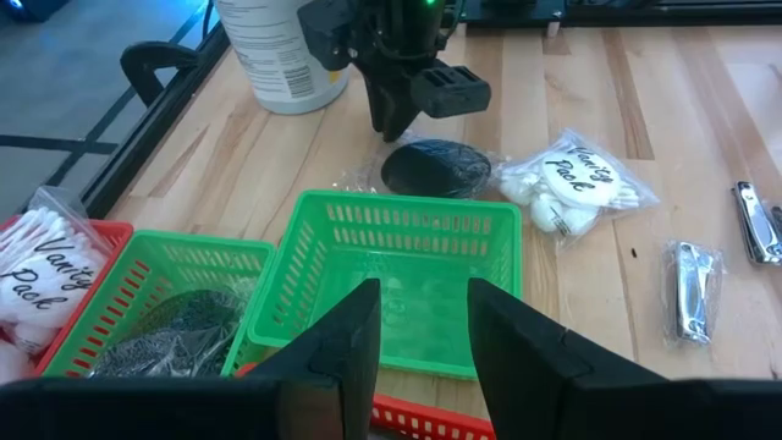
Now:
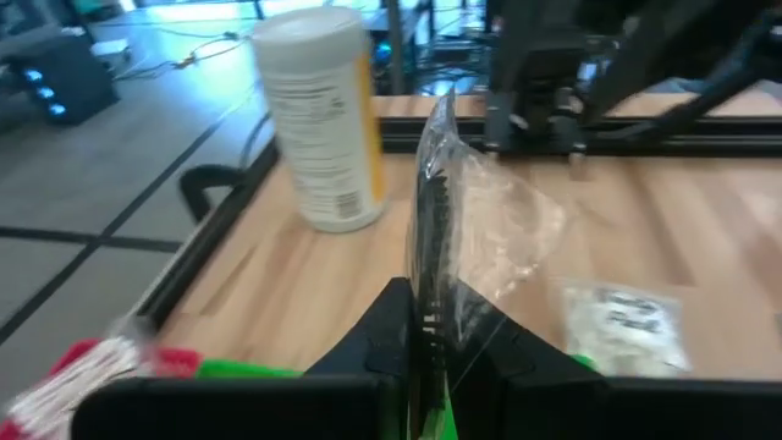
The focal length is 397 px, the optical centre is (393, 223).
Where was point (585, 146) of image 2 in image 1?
[563, 13]
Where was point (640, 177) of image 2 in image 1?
[621, 50]
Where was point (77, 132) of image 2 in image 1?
[43, 29]
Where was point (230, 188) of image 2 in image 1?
[177, 69]
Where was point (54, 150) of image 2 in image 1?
[21, 49]
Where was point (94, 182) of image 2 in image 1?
[71, 85]
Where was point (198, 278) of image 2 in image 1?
[147, 161]
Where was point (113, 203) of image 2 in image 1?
[93, 107]
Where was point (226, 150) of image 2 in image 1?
hidden
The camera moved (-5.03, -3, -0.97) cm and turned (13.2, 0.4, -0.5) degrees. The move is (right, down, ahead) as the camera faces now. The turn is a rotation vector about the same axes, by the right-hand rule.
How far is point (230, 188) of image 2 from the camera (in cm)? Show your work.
In image 1: (177, 69)
Lens distortion: small
Corrected for the turn = (177, 69) rotated by (-13.2, -0.4, 0.5) degrees = (187, 165)
Disparity in x = 187 - 230 = -43 px
Pixels from centre = 187 - 393 = -206 px
Depth = (focal length × move right - pixels from centre × move ahead) / disparity = (397 × (-5.03) - (-206) × (-0.97)) / (-43) = (-1996.91 - 199.82) / (-43) = -2196.73 / (-43) = 51.1 cm
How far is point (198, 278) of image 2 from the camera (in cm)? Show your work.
In image 1: (147, 161)
Lens distortion: small
Corrected for the turn = (147, 161) rotated by (-13.2, -0.4, 0.5) degrees = (146, 251)
Disparity in x = 146 - 198 = -52 px
Pixels from centre = 146 - 393 = -247 px
Depth = (focal length × move right - pixels from centre × move ahead) / disparity = (397 × (-5.03) - (-247) × (-0.97)) / (-52) = (-1996.91 - 239.59) / (-52) = -2236.5 / (-52) = 43.0 cm
